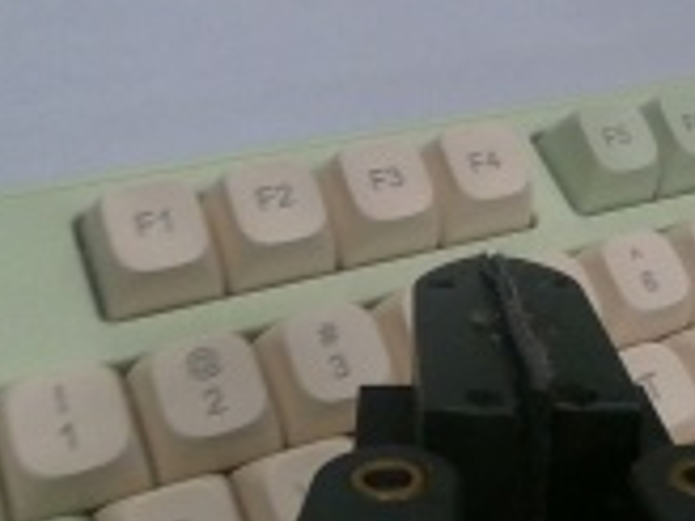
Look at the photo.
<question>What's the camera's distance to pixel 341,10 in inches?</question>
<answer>9.5 in, roughly.</answer>
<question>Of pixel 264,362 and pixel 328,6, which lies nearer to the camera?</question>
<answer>Closer: pixel 264,362</answer>
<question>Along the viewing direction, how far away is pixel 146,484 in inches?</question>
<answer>Depth: 4.8 in.</answer>
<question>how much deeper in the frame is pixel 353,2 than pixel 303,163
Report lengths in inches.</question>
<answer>3.7 in.</answer>
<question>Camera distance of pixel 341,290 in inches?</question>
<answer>Maybe 5.8 in.</answer>
